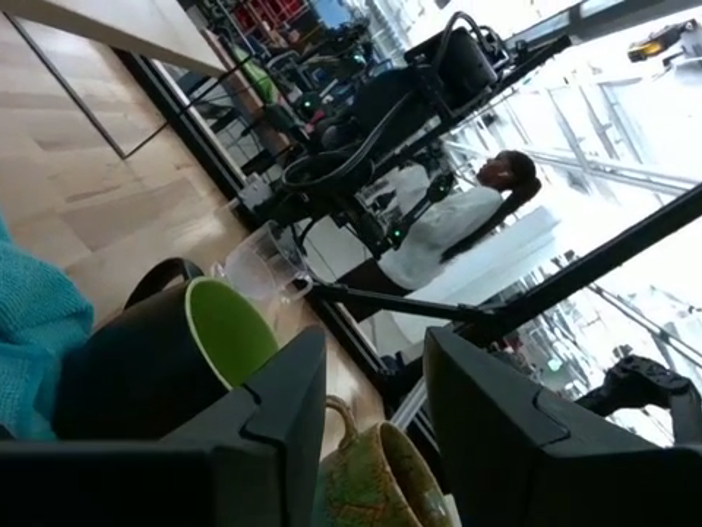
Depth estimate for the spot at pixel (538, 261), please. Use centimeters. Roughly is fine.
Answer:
450 centimeters
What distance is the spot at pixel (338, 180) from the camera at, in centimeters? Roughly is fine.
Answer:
49 centimeters
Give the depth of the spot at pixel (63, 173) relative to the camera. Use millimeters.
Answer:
391 millimeters
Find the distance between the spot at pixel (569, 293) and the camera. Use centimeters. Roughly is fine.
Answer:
75 centimeters
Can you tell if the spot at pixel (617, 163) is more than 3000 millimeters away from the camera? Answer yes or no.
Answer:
yes
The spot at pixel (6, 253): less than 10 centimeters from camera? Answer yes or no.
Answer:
no
